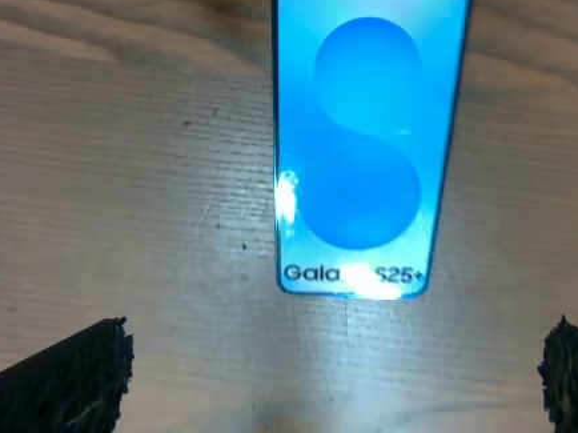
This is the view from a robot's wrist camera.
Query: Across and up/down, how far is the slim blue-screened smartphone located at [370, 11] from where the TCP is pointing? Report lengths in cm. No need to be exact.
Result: right by 1cm; up by 6cm
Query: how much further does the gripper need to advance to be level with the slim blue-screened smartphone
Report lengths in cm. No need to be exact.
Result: about 11cm
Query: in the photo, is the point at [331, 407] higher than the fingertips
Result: no
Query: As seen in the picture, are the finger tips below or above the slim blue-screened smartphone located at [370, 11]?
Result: below
